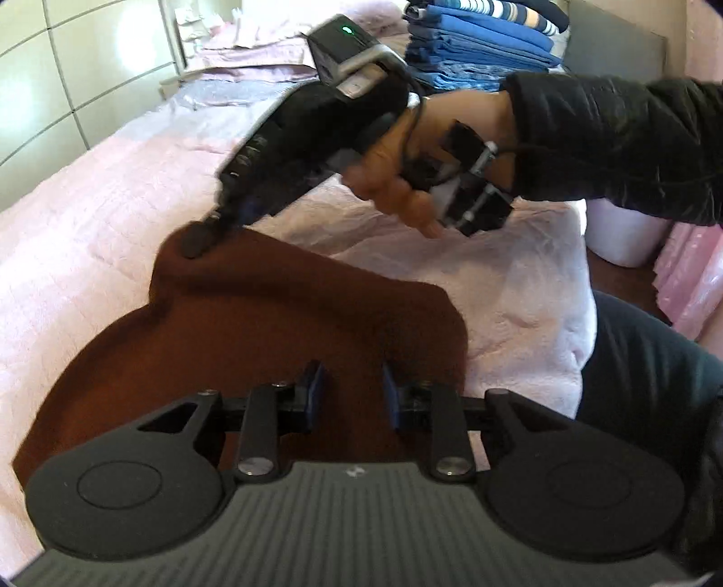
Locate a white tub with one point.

[623, 235]

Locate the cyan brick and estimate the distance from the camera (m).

Not in view

